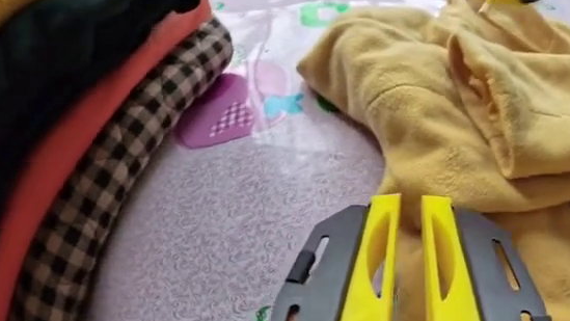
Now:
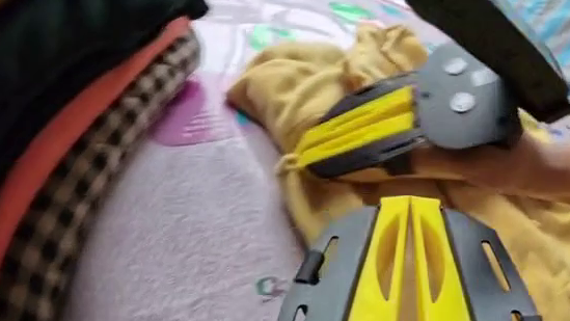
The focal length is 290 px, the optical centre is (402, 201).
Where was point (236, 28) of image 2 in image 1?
[284, 10]
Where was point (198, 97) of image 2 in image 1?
[233, 89]
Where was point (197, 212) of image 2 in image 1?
[209, 222]
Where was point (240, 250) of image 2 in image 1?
[245, 269]
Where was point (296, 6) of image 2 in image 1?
out of view
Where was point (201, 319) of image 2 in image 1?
out of view
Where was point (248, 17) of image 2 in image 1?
out of view
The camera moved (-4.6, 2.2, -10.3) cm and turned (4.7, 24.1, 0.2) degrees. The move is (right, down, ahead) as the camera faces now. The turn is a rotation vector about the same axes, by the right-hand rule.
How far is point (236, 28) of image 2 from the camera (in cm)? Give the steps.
In image 1: (284, 10)
Lens distortion: too large to triangulate
Estimated depth ≈ 41.0 cm
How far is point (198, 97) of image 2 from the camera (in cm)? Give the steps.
In image 1: (233, 89)
Lens distortion: too large to triangulate
Estimated depth ≈ 29.8 cm
